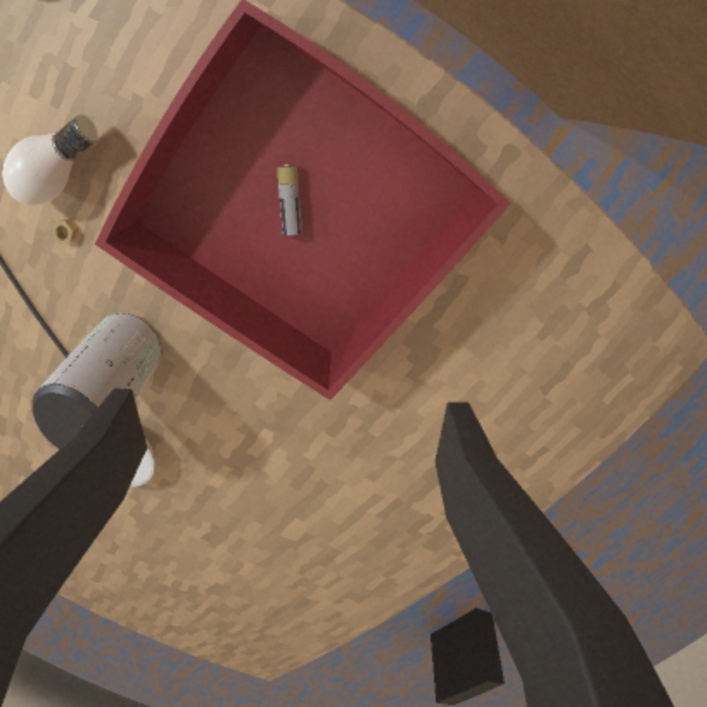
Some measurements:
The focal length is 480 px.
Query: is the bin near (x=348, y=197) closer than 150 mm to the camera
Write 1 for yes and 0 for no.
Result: 0
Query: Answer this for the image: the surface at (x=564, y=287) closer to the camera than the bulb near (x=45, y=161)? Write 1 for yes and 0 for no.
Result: 0
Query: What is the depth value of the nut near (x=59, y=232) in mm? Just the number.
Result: 338
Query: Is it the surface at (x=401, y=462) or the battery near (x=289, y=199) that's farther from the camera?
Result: surface at (x=401, y=462)
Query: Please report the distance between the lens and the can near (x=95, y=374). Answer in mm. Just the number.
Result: 303
